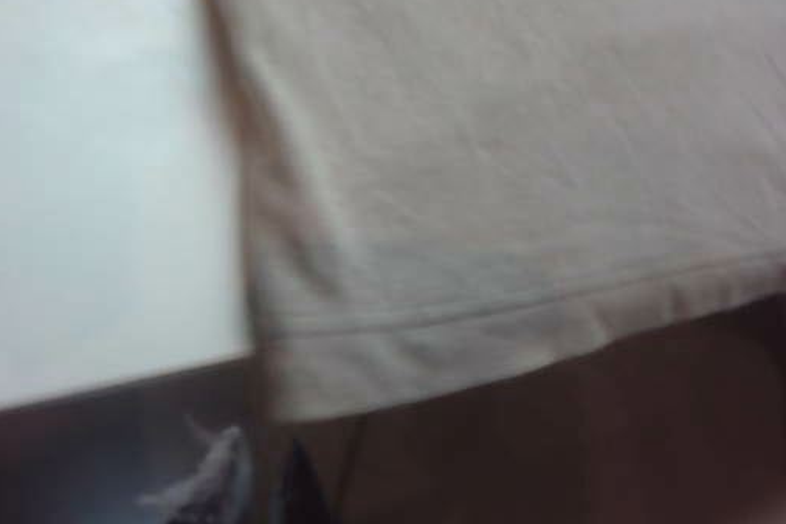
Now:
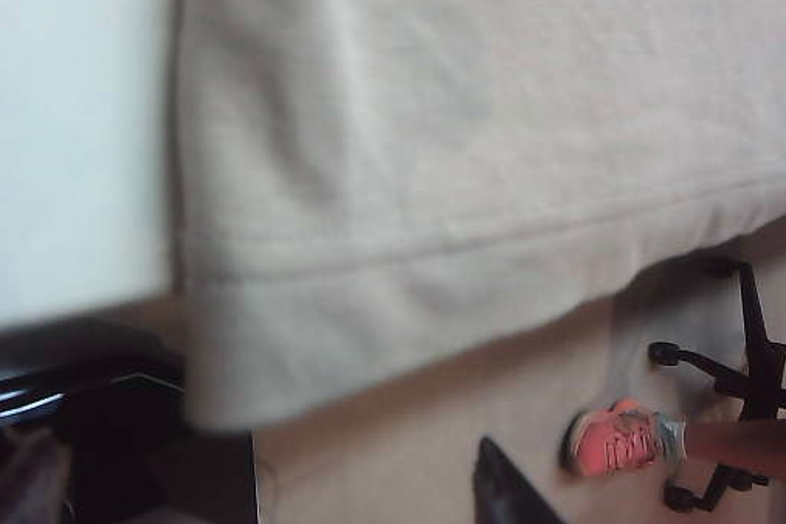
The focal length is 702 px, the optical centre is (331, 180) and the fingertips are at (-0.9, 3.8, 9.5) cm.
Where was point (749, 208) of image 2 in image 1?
[715, 288]
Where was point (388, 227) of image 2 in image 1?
[379, 308]
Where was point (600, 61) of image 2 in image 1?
[526, 197]
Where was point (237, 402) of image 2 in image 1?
[295, 405]
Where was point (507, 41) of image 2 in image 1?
[447, 195]
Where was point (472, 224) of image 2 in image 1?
[442, 306]
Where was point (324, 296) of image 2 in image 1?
[341, 346]
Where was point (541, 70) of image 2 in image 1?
[479, 209]
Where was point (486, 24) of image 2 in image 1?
[428, 188]
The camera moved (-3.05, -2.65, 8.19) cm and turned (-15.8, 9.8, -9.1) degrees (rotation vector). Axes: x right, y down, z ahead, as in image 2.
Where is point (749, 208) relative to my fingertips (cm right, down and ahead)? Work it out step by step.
Match in image 1: (715, 288)
Lens distortion: small
With the camera's turn undone = (715, 288) rotated by (15.8, -9.8, 9.1) degrees = (562, 138)
Disparity in x = 562 - 749 = -187 px
Pixels from centre = 562 - 331 = 231 px
Depth = (focal length * move right - pixels from centre * move ahead) / disparity = (702 * (-3.05) - 231 * 8.19) / (-187) = (-2141.1 - 1891.89) / (-187) = -4032.99 / (-187) = 21.6 cm
Right of the camera = (x - centre x) * depth / focal length = (749 - 331) * 21.6 / 702 = 12.9 cm
Down from the camera = (y - centre y) * depth / focal length = (208 - 180) * 21.6 / 702 = 0.9 cm
From the fingertips = (right, down, depth) - fingertips = (12.9, 0.9, 21.6) - (-0.9, 3.8, 9.5) = (13.8, -2.9, 12.1) cm
Between the fingers? no
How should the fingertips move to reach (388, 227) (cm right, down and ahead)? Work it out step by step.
Match in image 1: (379, 308)
Lens distortion: small
With the camera's turn undone = (379, 308) rotated by (15.8, -9.8, 9.1) degrees = (253, 110)
Disparity in x = 253 - 388 = -135 px
Pixels from centre = 253 - 331 = -78 px
Depth = (focal length * move right - pixels from centre * move ahead) / disparity = (702 * (-3.05) - (-78) * 8.19) / (-135) = (-2141.1 - (-638.82)) / (-135) = -1502.28 / (-135) = 11.1 cm
Right of the camera = (x - centre x) * depth / focal length = (388 - 331) * 11.1 / 702 = 0.9 cm
Down from the camera = (y - centre y) * depth / focal length = (227 - 180) * 11.1 / 702 = 0.7 cm
From the fingertips = (right, down, depth) - fingertips = (0.9, 0.7, 11.1) - (-0.9, 3.8, 9.5) = (1.8, -3.1, 1.6) cm
Between the fingers? no
